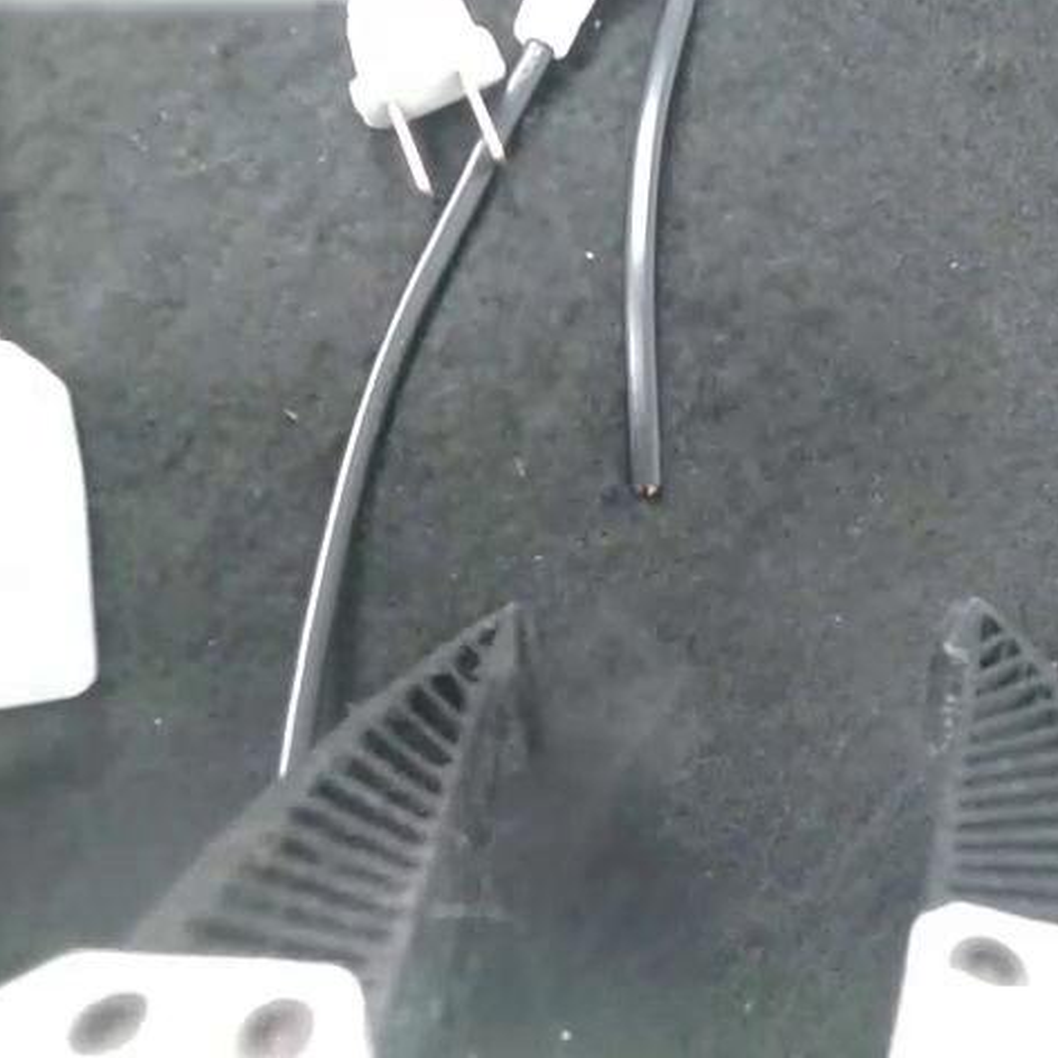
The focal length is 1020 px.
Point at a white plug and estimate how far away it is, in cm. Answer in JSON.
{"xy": [422, 59], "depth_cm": 15.6}
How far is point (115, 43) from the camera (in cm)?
16.6
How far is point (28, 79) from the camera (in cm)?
16.4
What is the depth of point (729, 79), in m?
0.177
